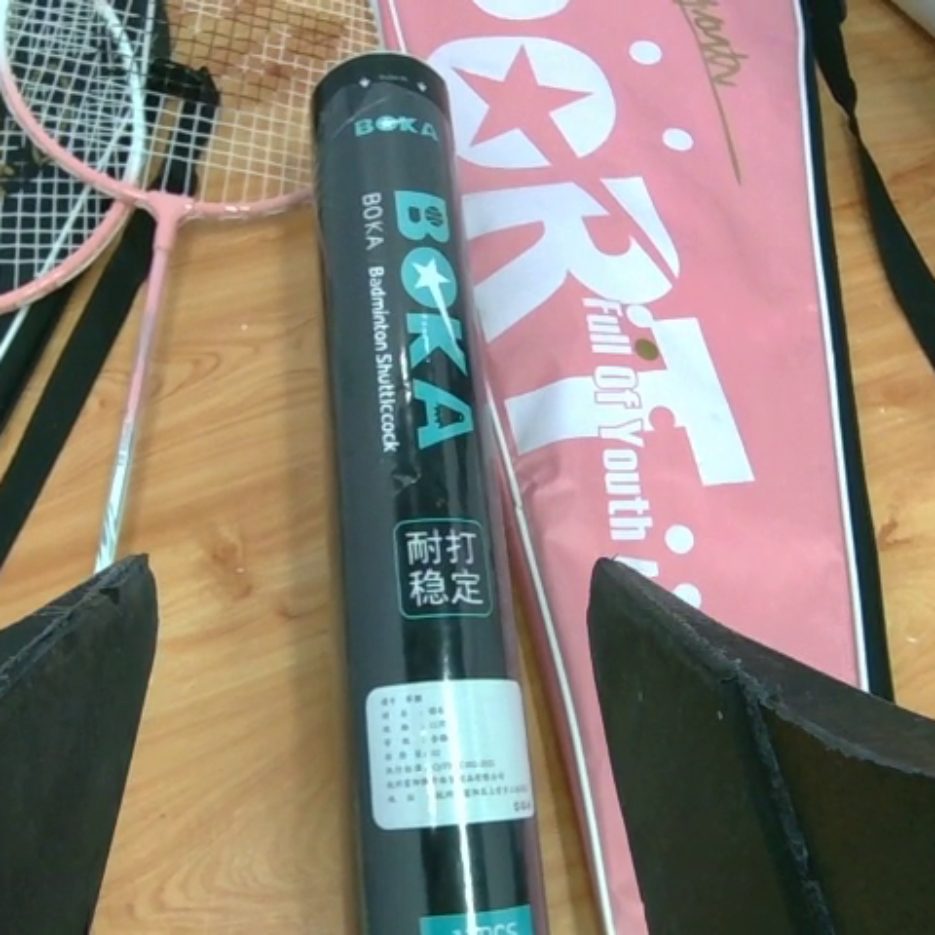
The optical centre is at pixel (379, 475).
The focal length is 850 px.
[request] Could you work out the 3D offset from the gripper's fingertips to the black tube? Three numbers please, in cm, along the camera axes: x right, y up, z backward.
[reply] 1.9, -5.4, -12.2
